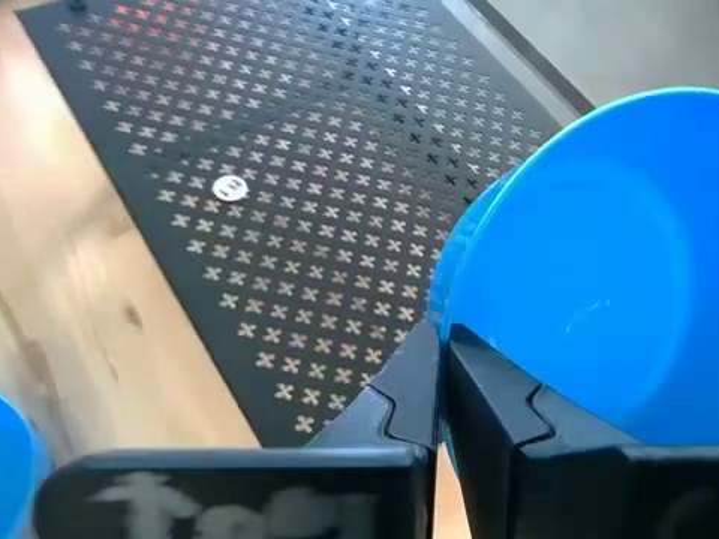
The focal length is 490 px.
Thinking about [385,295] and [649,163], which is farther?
[385,295]

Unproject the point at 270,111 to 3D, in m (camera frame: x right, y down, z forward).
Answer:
(-0.048, -0.086, 0.271)

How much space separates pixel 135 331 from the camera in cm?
37.2

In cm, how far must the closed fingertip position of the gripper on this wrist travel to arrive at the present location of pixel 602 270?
6.5

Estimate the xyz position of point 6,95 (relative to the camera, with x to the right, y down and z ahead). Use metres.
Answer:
(-0.309, -0.154, 0.453)

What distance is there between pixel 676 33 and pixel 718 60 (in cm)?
20.9

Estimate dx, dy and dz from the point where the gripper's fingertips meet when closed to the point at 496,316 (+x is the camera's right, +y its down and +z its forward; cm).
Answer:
(1.9, -0.5, 2.8)

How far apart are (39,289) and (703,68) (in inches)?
94.66

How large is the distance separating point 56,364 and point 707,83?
236.1 cm

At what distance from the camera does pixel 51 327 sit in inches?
14.57

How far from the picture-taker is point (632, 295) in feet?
0.47

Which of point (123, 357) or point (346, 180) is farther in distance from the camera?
point (123, 357)

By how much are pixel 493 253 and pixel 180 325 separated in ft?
0.99

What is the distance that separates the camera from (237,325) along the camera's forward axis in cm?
22.1

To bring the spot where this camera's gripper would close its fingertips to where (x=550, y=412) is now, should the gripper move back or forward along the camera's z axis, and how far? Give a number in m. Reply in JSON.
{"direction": "back", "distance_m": 0.042}

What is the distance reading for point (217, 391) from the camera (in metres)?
0.36

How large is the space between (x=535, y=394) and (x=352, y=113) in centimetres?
23.2

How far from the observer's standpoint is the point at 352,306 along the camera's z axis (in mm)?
228

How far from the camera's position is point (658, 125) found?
0.382 ft

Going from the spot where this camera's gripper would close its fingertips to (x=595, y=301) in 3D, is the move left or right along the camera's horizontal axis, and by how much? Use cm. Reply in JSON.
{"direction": "right", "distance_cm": 5.1}

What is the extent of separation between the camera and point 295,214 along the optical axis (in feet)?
0.81

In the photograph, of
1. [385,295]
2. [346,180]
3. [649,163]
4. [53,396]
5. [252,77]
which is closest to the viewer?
[649,163]

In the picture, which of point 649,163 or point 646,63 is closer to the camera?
point 649,163

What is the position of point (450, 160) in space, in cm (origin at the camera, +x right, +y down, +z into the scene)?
(5.0, -6.0, 26.7)

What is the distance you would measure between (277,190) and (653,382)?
0.19 meters

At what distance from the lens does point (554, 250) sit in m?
0.14

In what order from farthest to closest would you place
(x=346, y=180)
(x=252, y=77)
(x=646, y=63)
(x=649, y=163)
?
(x=646, y=63)
(x=252, y=77)
(x=346, y=180)
(x=649, y=163)
